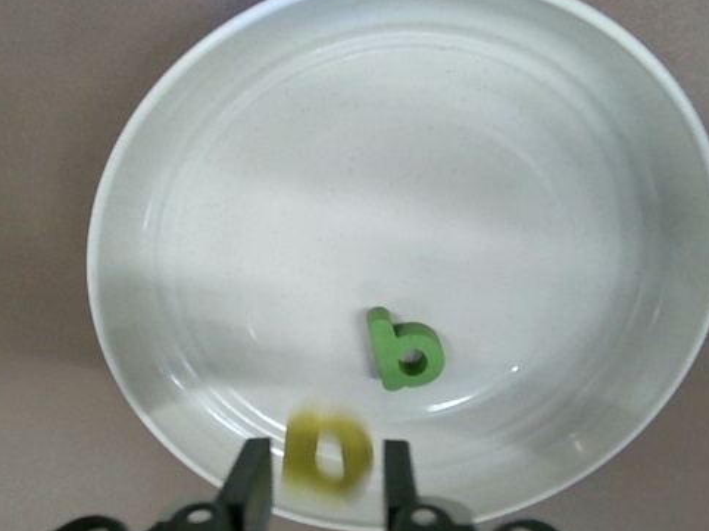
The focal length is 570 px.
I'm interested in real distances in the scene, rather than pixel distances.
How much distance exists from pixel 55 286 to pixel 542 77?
17.5 centimetres

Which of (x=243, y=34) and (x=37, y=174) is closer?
(x=243, y=34)

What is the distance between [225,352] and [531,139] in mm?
128

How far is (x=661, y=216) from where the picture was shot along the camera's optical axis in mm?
179

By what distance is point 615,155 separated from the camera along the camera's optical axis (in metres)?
0.175

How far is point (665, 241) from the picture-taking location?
0.183m

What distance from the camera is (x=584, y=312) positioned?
0.671 feet

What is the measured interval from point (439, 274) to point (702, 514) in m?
0.183

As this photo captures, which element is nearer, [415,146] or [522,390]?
[415,146]

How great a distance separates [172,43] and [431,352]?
5.19 inches

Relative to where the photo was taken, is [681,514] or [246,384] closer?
[246,384]

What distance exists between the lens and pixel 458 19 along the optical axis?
154 millimetres

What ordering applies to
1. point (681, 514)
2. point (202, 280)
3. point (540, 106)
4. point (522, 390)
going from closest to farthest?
point (540, 106) → point (202, 280) → point (522, 390) → point (681, 514)

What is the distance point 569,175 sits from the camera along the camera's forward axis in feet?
0.598

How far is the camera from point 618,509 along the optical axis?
0.255 metres

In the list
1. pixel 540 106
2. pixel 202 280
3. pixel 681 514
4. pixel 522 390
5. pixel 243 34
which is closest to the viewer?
pixel 243 34

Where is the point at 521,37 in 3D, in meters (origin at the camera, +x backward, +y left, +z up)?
(-0.155, -0.046, 0.063)

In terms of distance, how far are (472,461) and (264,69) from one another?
6.51 inches

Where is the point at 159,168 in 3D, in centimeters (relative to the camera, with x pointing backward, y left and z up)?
(-16.8, 5.7, 2.8)

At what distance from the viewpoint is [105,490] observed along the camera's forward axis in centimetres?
24.3

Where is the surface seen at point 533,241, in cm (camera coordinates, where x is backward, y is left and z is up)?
(-19.4, -6.1, 0.8)

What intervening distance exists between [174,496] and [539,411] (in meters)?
0.158

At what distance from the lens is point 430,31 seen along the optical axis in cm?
15.8
